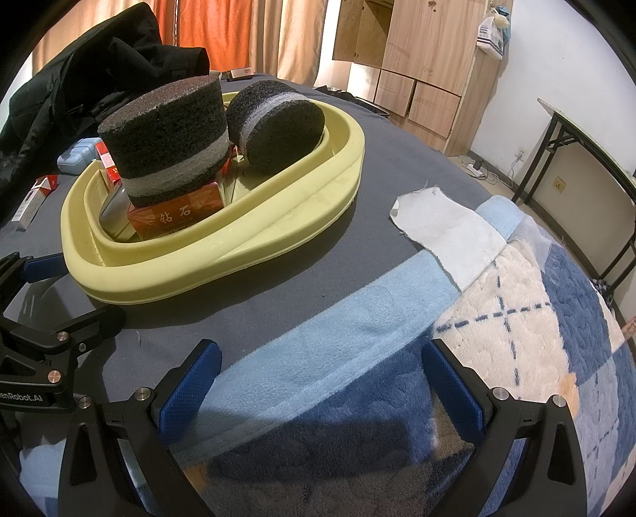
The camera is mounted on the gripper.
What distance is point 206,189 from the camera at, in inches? 4.2 in
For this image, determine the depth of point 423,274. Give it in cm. 12.8 cm
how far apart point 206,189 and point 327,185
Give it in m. 0.064 m
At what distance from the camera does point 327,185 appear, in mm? 130 mm
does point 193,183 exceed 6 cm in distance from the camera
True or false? true
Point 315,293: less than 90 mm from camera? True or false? false
